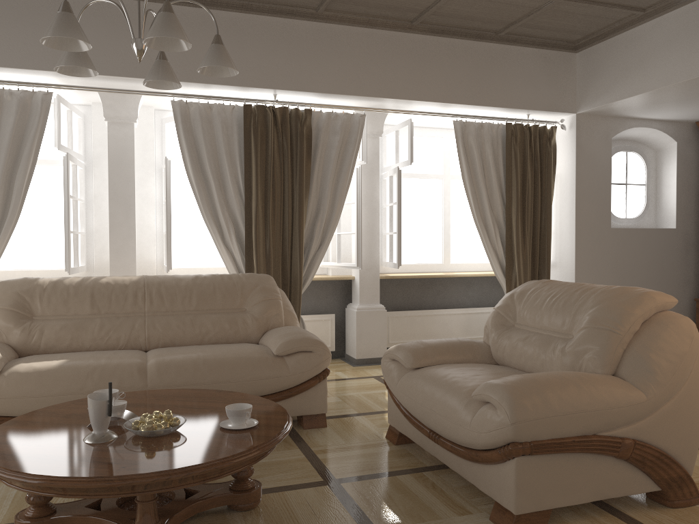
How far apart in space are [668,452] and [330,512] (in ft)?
4.67

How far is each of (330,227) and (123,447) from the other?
3.13 meters

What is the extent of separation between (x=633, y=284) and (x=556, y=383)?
399 cm

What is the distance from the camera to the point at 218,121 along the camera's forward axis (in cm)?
471

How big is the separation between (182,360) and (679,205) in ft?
16.7

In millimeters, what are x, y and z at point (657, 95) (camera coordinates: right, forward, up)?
(2499, 4909, 1353)

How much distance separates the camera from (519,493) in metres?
2.28

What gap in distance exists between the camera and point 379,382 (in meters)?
4.82

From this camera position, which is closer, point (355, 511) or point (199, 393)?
point (355, 511)

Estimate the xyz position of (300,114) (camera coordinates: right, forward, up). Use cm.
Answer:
(-39, 487, 119)

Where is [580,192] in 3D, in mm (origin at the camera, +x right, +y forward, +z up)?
(2152, 5639, 645)

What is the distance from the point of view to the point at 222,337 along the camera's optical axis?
392 centimetres

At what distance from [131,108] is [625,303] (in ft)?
12.8

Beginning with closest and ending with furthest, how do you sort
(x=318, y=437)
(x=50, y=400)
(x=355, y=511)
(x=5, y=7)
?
(x=355, y=511) → (x=50, y=400) → (x=318, y=437) → (x=5, y=7)

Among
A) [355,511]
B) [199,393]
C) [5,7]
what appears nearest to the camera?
[355,511]

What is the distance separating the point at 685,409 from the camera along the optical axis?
2.54m

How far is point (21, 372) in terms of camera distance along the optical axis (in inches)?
123

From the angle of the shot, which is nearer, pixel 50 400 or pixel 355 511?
pixel 355 511

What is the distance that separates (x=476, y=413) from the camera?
2481 millimetres

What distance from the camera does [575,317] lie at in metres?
2.84

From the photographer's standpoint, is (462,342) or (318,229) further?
(318,229)

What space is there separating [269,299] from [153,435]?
1.93 meters

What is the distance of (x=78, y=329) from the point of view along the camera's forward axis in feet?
12.0
